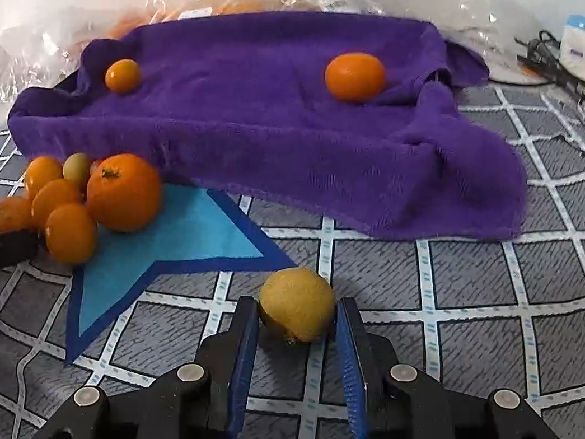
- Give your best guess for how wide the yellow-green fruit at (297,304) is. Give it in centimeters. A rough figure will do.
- My estimate is 3 centimeters.
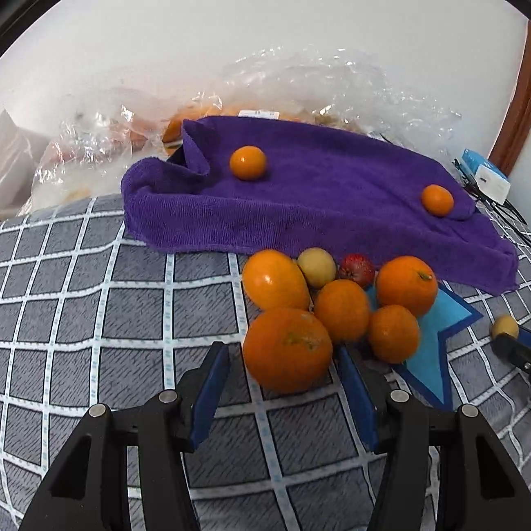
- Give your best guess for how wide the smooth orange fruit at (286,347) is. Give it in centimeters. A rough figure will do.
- My estimate is 4 centimeters.
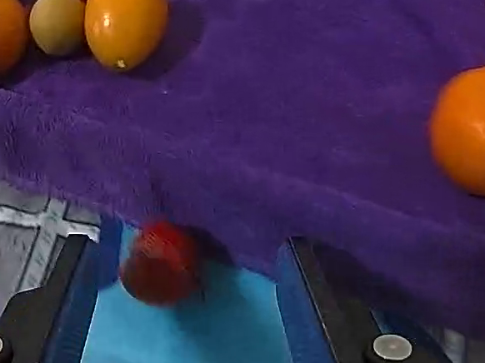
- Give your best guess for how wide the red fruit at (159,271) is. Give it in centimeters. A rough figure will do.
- My estimate is 2 centimeters.
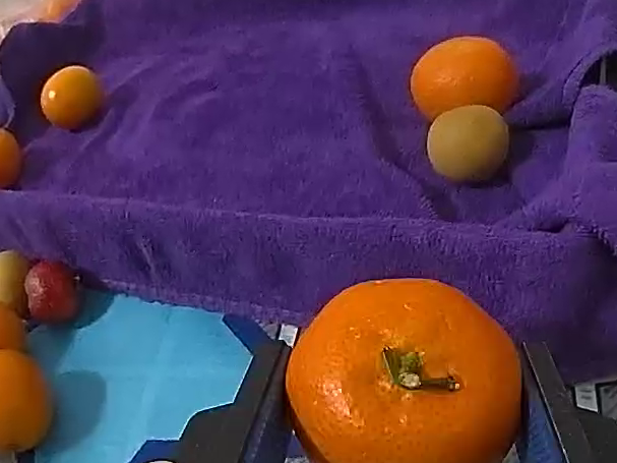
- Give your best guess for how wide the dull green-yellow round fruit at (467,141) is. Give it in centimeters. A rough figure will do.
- My estimate is 3 centimeters.
